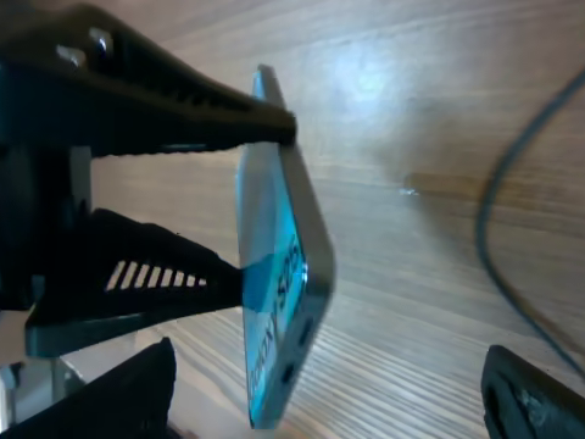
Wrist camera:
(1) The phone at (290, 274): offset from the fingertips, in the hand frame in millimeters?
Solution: In the tool frame, the phone at (290, 274) is offset from the fingertips by 9 mm left, 22 mm up and 5 mm forward.
